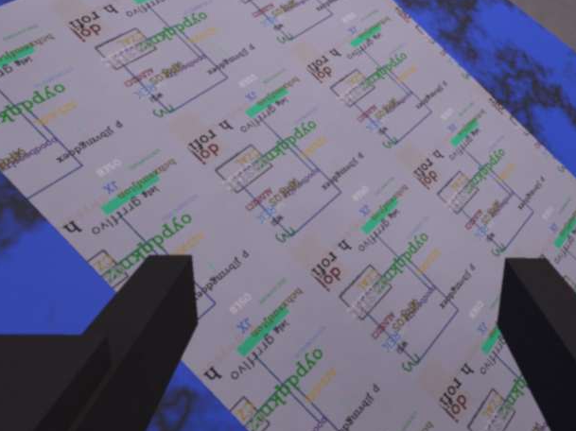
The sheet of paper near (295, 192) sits 104 mm from the gripper's fingertips.
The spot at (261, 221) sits 96 mm from the gripper's fingertips.
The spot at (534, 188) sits 178 mm from the gripper's fingertips.
